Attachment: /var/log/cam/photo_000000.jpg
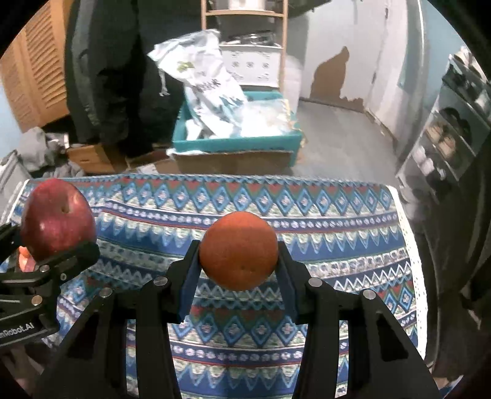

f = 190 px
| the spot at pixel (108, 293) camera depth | 0.06 m |
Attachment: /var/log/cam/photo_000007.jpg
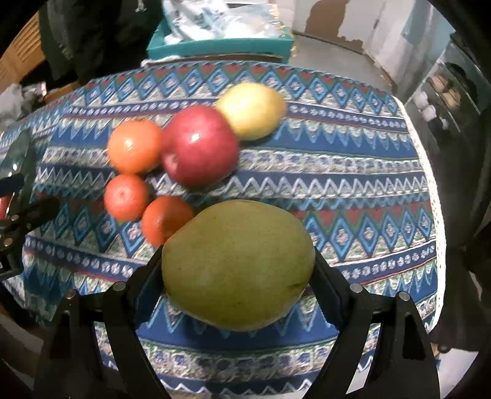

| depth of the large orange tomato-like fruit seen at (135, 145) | 0.15 m |
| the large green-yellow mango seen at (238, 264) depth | 0.08 m |
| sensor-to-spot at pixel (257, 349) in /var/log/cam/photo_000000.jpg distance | 0.19 m |
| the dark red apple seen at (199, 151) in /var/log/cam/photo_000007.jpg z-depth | 0.14 m |
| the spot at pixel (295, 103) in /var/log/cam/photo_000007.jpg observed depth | 0.22 m |
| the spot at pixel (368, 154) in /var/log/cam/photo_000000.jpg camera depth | 1.00 m |
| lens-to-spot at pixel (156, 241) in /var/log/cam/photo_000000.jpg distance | 0.28 m |
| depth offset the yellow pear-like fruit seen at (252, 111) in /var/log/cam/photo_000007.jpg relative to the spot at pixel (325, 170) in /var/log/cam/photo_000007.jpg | -0.04 m |
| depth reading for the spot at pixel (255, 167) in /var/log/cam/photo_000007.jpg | 0.20 m |
